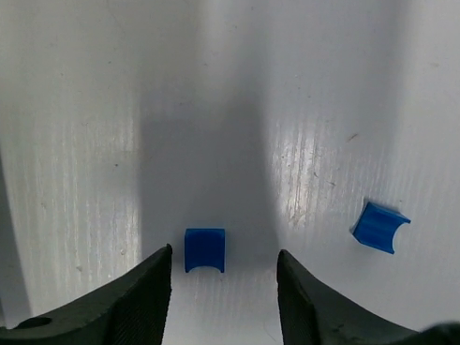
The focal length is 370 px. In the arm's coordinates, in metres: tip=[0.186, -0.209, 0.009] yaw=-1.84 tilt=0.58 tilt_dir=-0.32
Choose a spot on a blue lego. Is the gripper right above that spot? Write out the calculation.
Blue lego: at (205, 248)
Where the gripper would land: (223, 252)
Offset right in the picture: about -0.008 m
Offset up in the picture: about 0.002 m
Picture right, in the arm's axes = (cos(yaw), sin(yaw)) = (cos(-1.84), sin(-1.84)) = (-0.266, -0.964)
Picture up, in the arm's axes = (-sin(yaw), cos(yaw)) = (0.964, -0.266)
Move = offset right * picture right + offset up * picture up = -0.008 * (-0.266, -0.964) + 0.002 * (0.964, -0.266) = (0.004, 0.007) m
Target = tip + move = (0.186, -0.209) + (0.004, 0.007) = (0.190, -0.202) m
Length of the move = sqrt(0.004^2 + 0.007^2) = 0.008 m
Lined up (within 0.02 m)? 0.008 < 0.02, so yes
